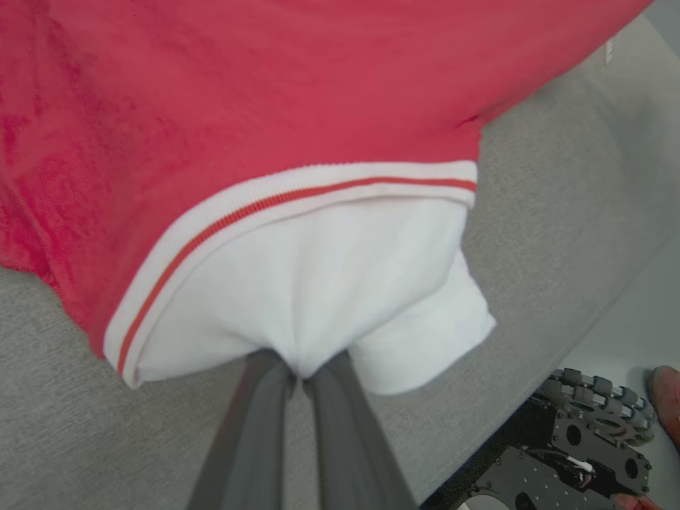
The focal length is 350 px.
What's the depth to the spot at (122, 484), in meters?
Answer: About 0.122 m
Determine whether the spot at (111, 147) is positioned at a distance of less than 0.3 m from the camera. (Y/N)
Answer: Y
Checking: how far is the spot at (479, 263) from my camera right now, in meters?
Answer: About 0.225 m
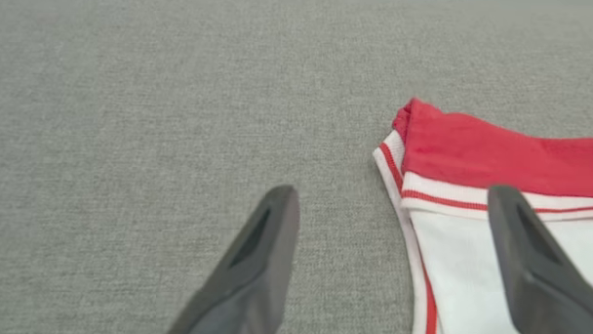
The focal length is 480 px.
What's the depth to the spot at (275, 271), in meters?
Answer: About 0.089 m
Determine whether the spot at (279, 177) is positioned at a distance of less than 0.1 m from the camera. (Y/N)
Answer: N
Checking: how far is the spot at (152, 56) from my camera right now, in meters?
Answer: About 0.285 m
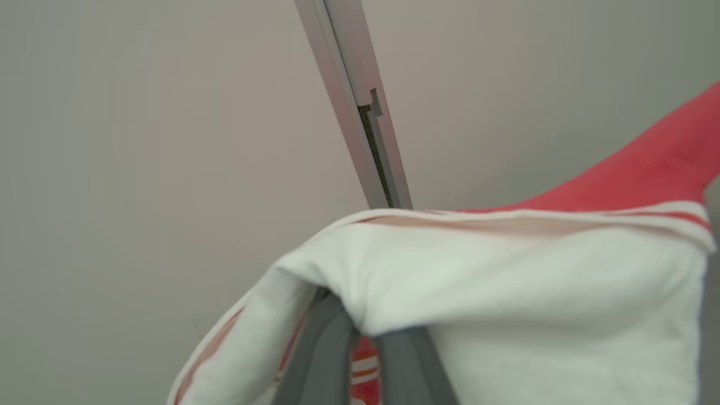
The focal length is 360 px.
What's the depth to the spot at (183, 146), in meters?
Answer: About 0.360 m
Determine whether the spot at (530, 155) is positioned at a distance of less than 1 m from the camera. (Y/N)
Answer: Y
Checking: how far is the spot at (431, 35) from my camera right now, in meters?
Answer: About 0.444 m
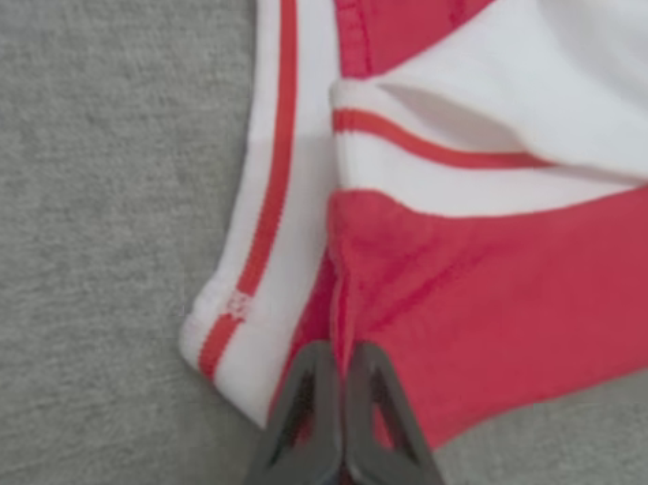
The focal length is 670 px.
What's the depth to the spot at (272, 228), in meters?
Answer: About 0.118 m
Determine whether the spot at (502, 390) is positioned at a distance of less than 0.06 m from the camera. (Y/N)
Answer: N
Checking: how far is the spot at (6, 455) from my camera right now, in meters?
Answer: About 0.094 m
